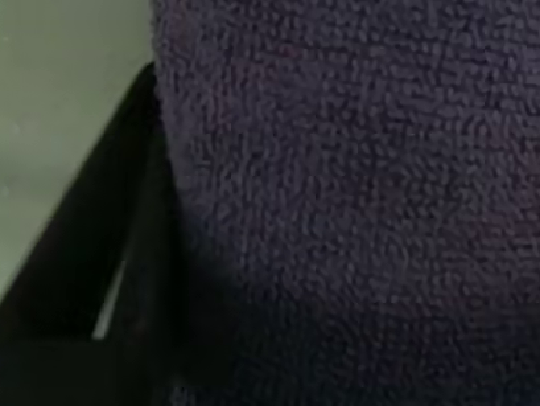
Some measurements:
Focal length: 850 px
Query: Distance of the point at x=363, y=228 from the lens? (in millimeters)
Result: 96 mm
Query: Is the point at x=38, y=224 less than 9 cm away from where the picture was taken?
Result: no
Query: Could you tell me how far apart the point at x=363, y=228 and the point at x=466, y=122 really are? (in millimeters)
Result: 16 mm
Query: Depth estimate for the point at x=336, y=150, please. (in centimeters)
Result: 9.3 cm
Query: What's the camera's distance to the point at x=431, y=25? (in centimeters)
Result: 8.7 cm
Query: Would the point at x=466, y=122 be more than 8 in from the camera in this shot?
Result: no
